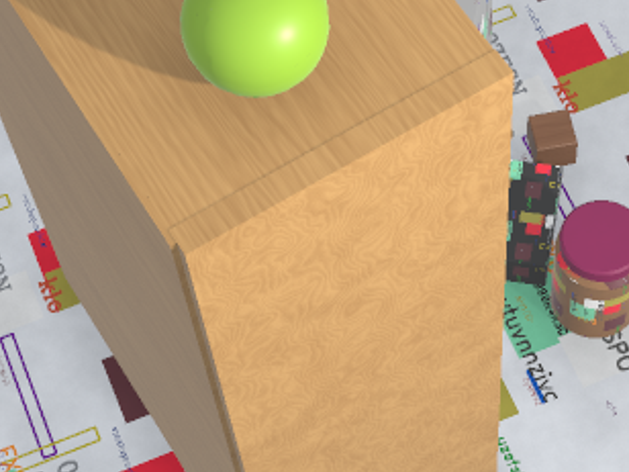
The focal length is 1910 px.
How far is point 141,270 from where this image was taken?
103.6 centimetres

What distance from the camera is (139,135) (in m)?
0.915

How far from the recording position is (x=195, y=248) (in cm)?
88.3

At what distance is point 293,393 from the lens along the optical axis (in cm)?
106.7

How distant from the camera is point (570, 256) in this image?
1.397m

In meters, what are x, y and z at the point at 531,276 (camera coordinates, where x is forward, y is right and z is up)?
(1.497, 0.171, -0.032)

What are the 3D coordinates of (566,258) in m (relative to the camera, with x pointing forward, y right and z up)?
(1.401, 0.185, -0.016)

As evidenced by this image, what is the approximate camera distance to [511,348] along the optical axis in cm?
148.4

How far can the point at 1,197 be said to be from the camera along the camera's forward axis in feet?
5.191

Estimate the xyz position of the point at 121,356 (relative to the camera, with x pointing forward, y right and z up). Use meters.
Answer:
(1.441, -0.146, -0.091)

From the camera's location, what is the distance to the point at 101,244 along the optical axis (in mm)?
1157

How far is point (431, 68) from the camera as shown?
3.025 feet
